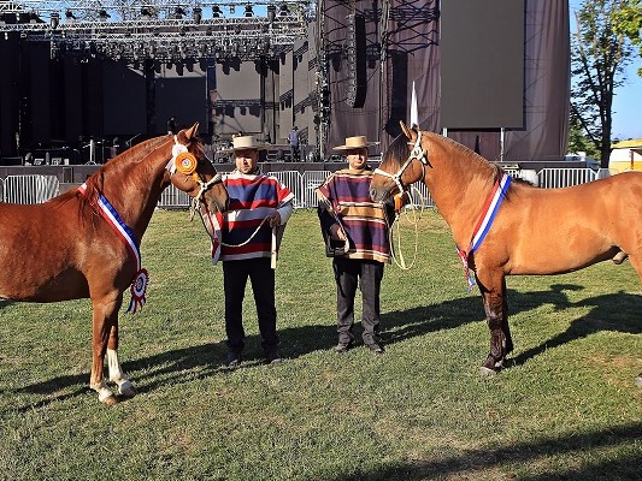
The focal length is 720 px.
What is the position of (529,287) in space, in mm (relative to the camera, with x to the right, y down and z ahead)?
(2788, 639, 9794)

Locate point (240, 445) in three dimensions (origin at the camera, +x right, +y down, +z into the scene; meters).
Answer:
(-0.49, 1.24, 4.31)

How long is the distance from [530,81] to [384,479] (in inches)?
822

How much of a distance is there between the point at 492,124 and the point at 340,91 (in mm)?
5329

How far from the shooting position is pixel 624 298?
8.95 meters

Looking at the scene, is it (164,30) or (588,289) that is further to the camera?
(164,30)

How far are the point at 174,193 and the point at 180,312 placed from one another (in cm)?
1280

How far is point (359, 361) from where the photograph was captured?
20.2 ft

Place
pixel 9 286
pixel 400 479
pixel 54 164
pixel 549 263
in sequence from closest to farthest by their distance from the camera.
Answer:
1. pixel 400 479
2. pixel 9 286
3. pixel 549 263
4. pixel 54 164

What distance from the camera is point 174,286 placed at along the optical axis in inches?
384

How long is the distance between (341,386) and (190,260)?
279 inches

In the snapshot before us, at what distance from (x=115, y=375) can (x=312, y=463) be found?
192cm

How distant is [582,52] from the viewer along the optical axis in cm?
3100

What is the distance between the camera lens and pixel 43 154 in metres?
28.9

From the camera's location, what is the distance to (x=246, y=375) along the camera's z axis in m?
5.75

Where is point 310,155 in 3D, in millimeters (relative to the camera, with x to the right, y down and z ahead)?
(-389, -2987, 25210)

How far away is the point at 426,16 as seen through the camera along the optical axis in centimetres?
2268

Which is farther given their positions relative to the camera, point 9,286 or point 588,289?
point 588,289

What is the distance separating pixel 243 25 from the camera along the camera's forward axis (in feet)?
96.5

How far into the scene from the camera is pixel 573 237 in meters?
5.58

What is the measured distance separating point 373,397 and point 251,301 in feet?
12.6

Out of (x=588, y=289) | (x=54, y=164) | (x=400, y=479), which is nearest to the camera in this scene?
(x=400, y=479)

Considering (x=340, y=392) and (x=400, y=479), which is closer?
(x=400, y=479)
